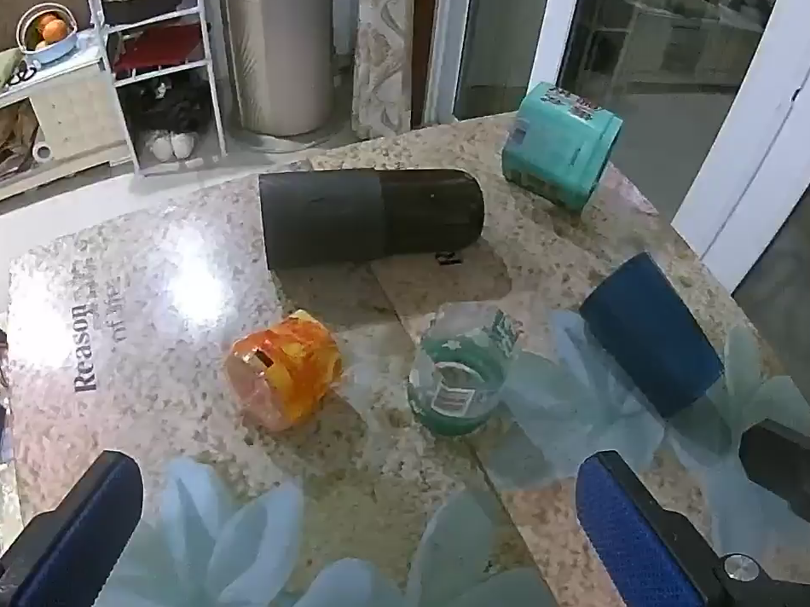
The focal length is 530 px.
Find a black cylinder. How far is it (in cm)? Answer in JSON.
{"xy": [338, 216], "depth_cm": 38.5}
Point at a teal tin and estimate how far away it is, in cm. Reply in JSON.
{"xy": [561, 139], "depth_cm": 43.4}
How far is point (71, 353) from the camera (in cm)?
38.3
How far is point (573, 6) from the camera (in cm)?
91.5
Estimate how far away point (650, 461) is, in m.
0.34
